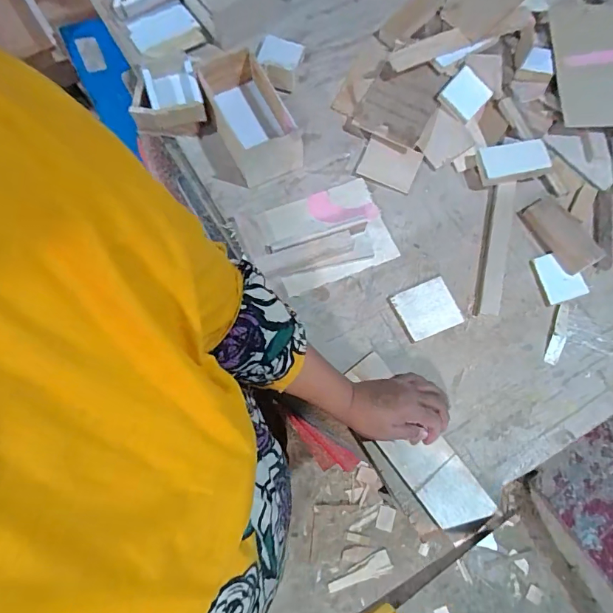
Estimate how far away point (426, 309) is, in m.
0.57
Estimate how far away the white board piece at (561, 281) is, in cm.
60.7
